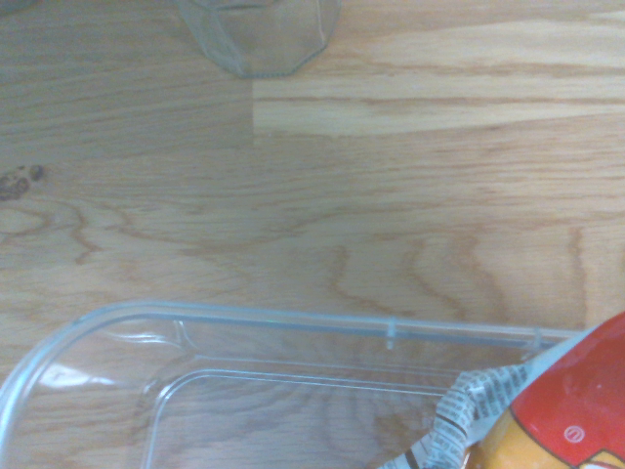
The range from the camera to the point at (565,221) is 0.27m.
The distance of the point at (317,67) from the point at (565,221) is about 0.14m.
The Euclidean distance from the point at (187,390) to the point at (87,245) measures 0.09m.
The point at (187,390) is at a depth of 0.27m.
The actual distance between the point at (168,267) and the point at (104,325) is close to 0.04m.
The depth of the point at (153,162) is 0.30m.
